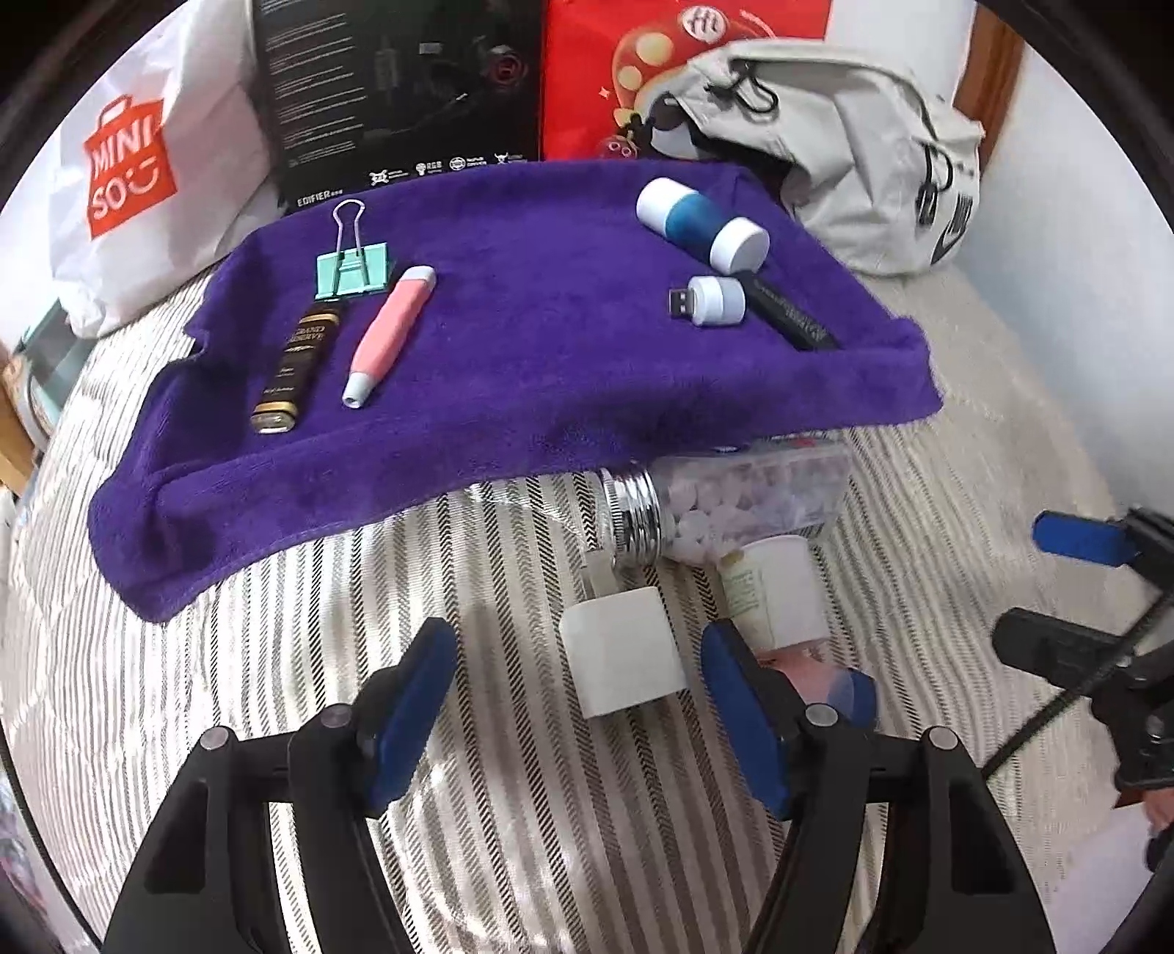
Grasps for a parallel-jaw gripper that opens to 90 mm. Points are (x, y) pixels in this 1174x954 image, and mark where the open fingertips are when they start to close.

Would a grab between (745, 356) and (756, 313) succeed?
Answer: No

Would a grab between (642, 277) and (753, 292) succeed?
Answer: No

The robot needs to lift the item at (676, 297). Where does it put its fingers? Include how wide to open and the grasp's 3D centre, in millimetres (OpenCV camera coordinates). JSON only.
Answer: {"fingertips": [[684, 277], [726, 358]], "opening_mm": 62, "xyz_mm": [58, -92, 192]}

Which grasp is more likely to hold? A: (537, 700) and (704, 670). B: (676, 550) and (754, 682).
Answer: A

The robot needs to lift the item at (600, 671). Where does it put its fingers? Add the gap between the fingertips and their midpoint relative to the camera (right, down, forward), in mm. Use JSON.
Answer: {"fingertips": [[530, 678], [697, 638]], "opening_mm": 50, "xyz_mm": [10, 42, 122]}

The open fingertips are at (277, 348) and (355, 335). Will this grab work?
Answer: Yes

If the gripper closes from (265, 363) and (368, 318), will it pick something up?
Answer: Yes

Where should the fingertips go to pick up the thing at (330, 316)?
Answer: [[272, 360], [348, 349]]

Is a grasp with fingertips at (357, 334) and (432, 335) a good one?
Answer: Yes

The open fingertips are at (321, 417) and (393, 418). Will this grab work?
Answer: No

